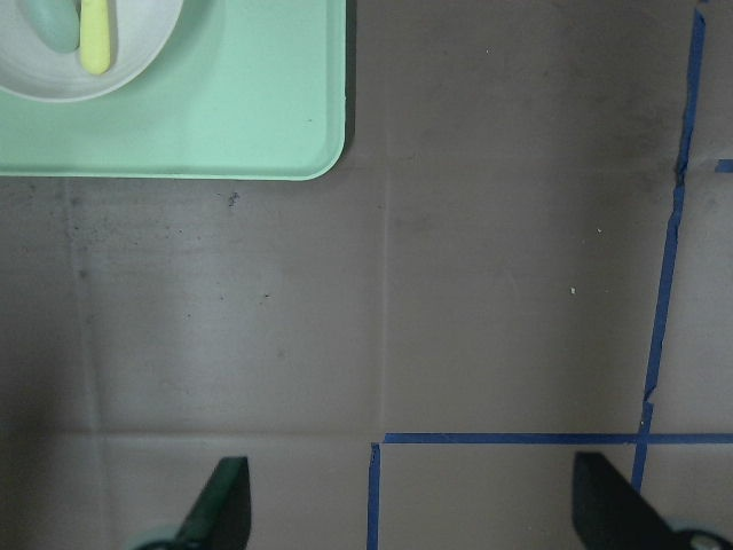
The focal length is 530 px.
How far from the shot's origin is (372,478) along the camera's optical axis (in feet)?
1.558

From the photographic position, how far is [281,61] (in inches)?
15.45

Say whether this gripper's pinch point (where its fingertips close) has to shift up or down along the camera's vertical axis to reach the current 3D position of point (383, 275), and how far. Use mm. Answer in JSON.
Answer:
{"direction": "up", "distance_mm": 59}

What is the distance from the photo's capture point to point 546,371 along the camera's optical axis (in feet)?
1.487

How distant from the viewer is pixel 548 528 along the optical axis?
0.489 m

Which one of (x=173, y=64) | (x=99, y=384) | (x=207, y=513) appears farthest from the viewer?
(x=99, y=384)

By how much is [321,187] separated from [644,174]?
0.829ft

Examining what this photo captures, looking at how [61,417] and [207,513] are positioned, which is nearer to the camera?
[207,513]

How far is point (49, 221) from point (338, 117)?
0.792ft

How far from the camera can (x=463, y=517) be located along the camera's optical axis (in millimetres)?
485

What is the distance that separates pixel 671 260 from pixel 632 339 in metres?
0.072

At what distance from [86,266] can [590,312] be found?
41.3cm

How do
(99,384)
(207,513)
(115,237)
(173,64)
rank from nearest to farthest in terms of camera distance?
(207,513)
(173,64)
(115,237)
(99,384)

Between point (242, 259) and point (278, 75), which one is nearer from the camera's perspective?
point (278, 75)

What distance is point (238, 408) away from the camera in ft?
1.500

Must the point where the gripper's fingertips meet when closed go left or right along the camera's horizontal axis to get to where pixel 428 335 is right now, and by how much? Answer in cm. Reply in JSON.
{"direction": "right", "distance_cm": 3.9}

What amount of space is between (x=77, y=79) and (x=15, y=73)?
4.6cm

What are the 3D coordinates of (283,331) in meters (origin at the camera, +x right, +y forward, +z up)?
(-0.070, 0.442, -0.046)

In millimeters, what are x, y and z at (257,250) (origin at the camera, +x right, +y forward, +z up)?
(-89, 425, 21)

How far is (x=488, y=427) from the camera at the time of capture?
1.525 ft

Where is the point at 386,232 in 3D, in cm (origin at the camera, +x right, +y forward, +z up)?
(1.5, 42.4, 3.6)

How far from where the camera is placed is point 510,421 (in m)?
0.463

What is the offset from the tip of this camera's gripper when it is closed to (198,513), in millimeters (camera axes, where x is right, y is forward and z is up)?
(-49, -45, 6)

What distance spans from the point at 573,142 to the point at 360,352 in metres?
0.237

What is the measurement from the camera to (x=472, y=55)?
1.290 ft

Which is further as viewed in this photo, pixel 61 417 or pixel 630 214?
pixel 61 417

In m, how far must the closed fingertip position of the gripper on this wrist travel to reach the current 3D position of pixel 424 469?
0.335
